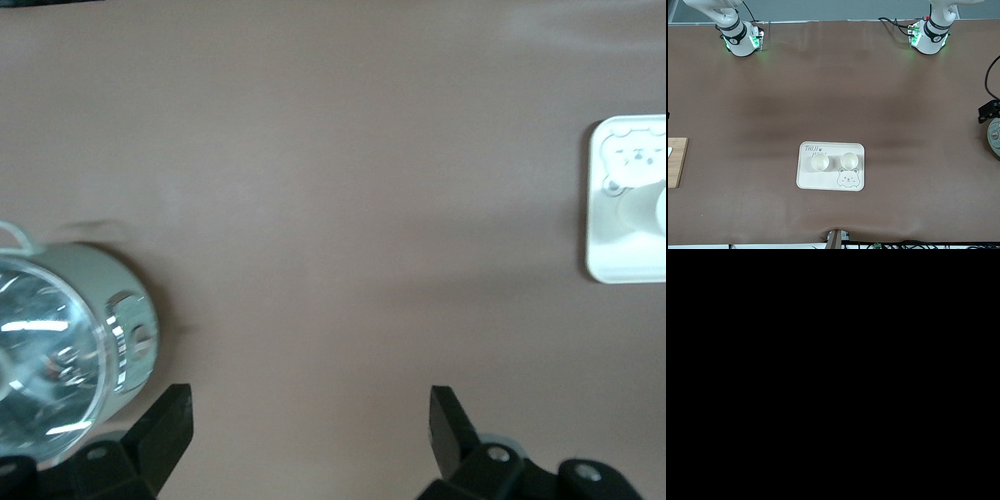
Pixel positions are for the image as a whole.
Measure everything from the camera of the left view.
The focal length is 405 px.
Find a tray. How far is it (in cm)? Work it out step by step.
Pixel: (609, 261)
Endpoints: (625, 116), (625, 283)
Size in pixels = 283 - 116 = 167 px
True size: about 22.3 cm
Depth = focal length * true size / size in pixels = 405 * 22.3 / 167 = 54.1 cm
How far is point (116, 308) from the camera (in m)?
0.472
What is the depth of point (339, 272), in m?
0.561
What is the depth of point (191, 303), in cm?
57.0
